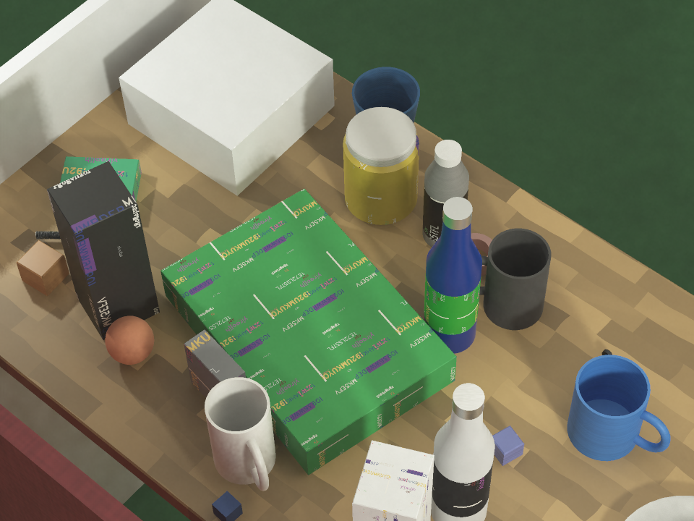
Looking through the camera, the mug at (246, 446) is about 1.60 m away.
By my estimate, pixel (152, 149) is 1.94 m from the camera.
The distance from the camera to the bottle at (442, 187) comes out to 1.75 m.
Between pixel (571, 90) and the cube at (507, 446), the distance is 1.68 m.
